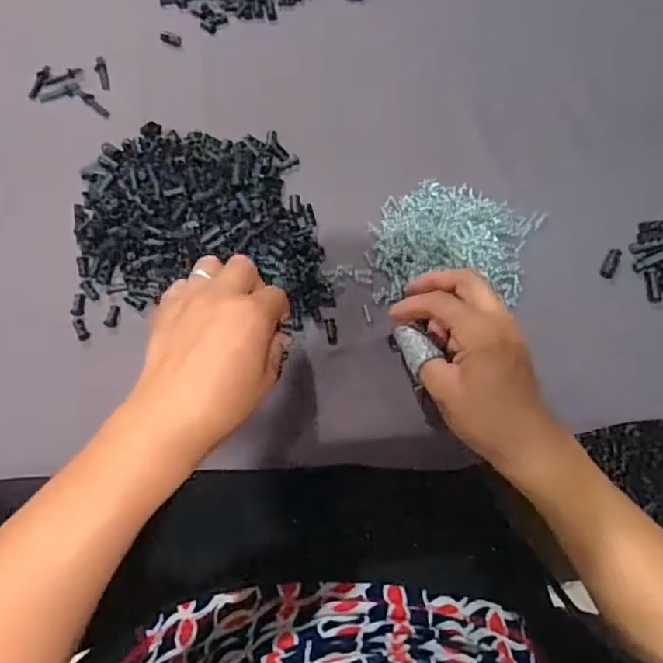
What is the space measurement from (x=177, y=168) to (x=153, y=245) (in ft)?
0.211

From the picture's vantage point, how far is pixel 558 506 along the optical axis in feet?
1.135

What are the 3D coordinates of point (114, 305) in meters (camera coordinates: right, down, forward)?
(-0.162, -0.019, 0.426)

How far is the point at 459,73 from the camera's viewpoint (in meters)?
0.542

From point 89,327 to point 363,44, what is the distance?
37.6cm

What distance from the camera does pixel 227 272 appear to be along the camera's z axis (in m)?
0.371

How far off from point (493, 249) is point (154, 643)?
389 millimetres

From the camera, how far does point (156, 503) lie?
310 mm

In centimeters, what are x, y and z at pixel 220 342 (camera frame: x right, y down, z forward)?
(-6.5, 0.7, 33.3)

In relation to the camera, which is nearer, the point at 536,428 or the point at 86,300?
the point at 536,428

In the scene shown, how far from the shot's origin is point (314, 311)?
0.429m

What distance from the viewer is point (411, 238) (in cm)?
44.6

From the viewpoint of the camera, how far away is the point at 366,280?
0.442 metres

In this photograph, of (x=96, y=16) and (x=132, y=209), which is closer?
(x=132, y=209)

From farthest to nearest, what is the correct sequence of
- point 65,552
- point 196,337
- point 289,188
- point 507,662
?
point 289,188 > point 507,662 > point 196,337 > point 65,552

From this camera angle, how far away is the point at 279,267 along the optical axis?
1.436 feet

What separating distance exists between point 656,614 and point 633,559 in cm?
3.0

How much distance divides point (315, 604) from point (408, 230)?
0.284 metres

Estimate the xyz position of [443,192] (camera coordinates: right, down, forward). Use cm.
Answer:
(9.2, -11.4, 46.9)

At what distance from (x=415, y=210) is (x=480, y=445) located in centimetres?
19.2

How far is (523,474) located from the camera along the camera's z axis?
350 mm

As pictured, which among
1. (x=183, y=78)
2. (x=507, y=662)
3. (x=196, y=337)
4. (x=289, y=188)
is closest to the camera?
(x=196, y=337)

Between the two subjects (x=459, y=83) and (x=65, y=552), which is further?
(x=459, y=83)
